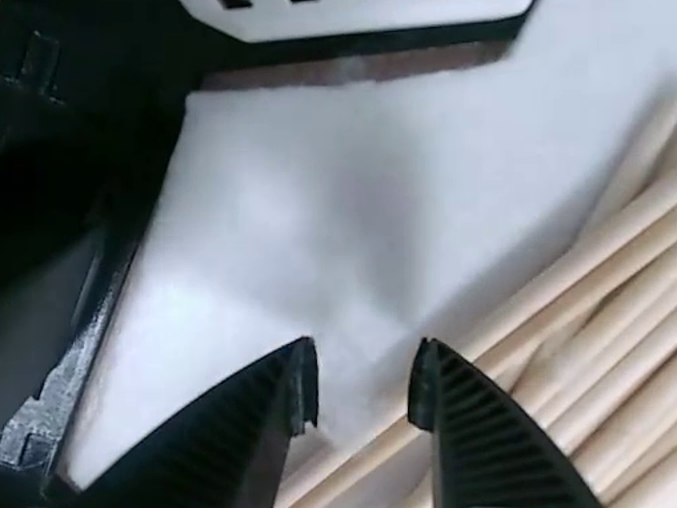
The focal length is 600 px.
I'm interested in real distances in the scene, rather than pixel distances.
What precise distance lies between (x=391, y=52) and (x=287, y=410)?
7.6cm

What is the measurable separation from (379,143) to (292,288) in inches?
1.52

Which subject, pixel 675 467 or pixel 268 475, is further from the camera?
pixel 675 467

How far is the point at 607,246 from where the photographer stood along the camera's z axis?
0.13 metres

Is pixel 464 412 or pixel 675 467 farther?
pixel 675 467

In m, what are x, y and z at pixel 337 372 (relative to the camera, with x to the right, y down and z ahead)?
(0.000, 0.029, 0.147)

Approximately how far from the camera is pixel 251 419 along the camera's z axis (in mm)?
106

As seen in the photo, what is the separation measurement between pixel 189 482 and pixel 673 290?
0.11m

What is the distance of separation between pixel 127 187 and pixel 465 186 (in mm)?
74

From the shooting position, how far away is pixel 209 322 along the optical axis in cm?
14.1

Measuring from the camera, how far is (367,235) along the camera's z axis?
13.6cm

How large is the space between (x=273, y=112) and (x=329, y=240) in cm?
3.1

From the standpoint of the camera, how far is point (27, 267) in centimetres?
9.8

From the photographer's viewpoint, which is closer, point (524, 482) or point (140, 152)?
point (524, 482)

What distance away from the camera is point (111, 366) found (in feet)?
0.47

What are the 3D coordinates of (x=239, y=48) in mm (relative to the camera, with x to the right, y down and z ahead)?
(-20, -42, 123)

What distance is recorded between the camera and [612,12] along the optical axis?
12.4 centimetres

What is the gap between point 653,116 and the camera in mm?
130

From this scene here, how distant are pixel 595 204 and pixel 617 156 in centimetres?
1.1

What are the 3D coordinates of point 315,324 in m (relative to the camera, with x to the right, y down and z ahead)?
(-0.006, 0.017, 0.142)

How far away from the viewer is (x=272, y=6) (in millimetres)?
117
